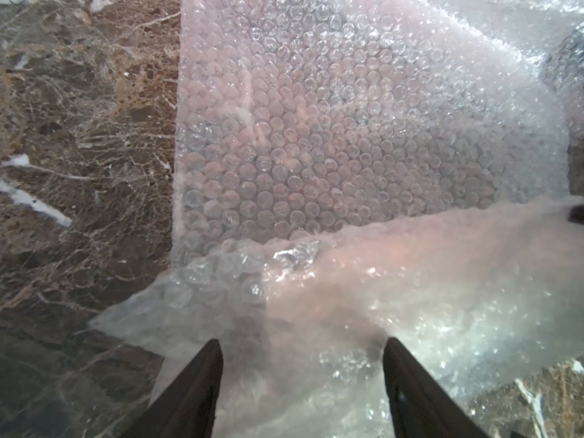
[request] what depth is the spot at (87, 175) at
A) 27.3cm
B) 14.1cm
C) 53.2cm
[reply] B)
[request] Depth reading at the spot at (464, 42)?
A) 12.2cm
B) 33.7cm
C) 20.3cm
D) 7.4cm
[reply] C)
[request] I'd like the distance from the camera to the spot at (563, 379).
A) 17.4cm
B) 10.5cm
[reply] A)
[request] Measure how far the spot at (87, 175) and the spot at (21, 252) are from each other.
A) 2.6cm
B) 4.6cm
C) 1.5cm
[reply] B)
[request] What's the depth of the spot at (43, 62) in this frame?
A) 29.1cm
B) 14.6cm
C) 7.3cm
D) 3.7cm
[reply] B)
